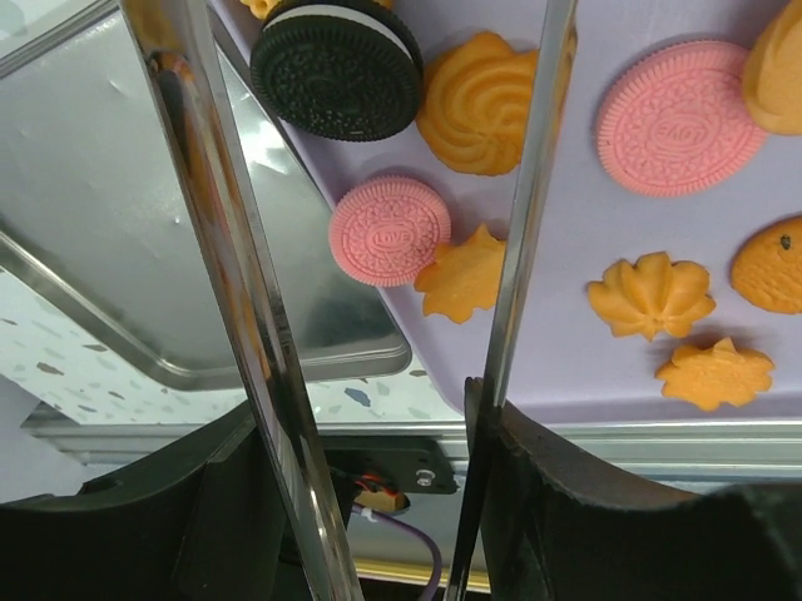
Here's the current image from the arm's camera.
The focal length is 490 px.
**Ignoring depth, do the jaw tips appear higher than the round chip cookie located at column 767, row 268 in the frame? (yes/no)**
No

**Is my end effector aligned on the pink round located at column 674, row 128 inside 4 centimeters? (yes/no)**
No

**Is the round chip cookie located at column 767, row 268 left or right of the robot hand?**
right

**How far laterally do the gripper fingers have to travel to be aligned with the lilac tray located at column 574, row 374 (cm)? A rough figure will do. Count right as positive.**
9

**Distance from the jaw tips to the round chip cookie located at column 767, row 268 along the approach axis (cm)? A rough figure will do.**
4

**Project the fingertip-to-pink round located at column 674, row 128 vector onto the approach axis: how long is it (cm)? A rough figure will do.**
4

